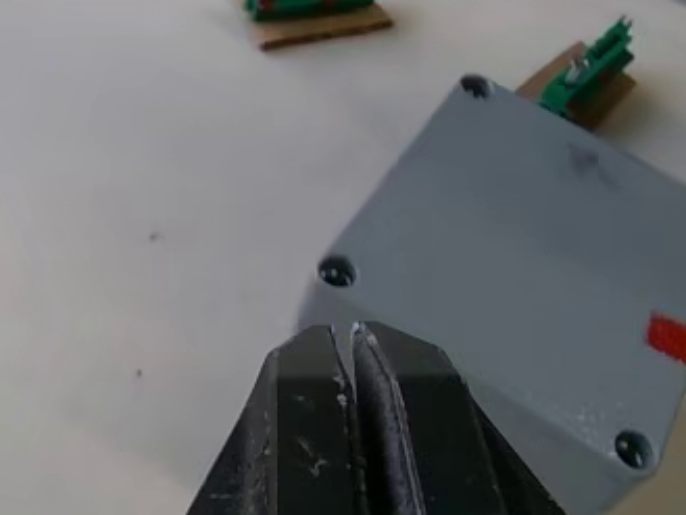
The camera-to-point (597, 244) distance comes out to 6.9 inches.
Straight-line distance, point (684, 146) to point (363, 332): 9.1 inches.
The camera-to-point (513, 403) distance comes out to 5.9 inches.
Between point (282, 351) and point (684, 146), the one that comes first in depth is point (282, 351).
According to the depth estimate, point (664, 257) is 7.0 inches from the camera.
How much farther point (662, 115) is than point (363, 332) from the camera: 8.1 inches.
